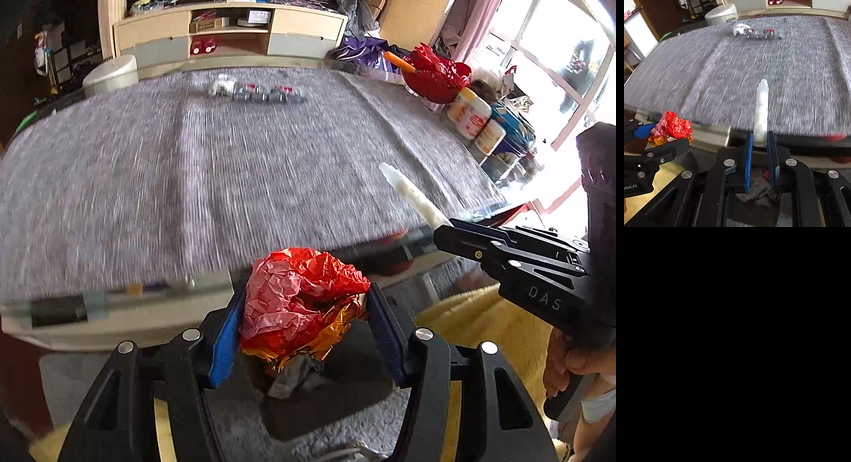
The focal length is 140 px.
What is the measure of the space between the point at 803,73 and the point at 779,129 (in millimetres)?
117

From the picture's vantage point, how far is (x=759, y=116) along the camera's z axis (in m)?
0.127

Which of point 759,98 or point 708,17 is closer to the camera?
point 759,98

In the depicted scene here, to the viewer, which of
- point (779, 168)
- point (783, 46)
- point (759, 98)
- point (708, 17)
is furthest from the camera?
point (708, 17)

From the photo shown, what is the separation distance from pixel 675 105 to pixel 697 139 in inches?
4.13

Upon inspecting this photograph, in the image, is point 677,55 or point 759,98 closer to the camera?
point 759,98

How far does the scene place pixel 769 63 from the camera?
259mm

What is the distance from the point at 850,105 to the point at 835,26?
28.9cm

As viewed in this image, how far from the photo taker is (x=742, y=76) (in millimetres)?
262

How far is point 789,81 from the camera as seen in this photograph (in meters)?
0.221

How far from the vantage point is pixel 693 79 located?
0.309 m

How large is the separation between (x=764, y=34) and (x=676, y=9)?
2.433m

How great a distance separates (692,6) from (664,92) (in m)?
2.201

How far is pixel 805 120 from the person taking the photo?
17.9 cm

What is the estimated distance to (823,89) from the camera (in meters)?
0.192

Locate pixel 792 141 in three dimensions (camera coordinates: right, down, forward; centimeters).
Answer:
(7.3, 3.9, 17.6)

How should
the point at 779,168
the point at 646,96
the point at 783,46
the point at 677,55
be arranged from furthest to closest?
the point at 677,55 → the point at 646,96 → the point at 783,46 → the point at 779,168

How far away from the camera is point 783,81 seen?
0.224 meters

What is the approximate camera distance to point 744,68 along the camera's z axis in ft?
0.896

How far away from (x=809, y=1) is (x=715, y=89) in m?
1.677

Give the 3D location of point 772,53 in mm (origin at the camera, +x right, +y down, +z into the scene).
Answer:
(74, -128, 270)

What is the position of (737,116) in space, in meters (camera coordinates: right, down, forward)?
(-0.001, 0.005, 0.219)

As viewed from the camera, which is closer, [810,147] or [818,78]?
[810,147]
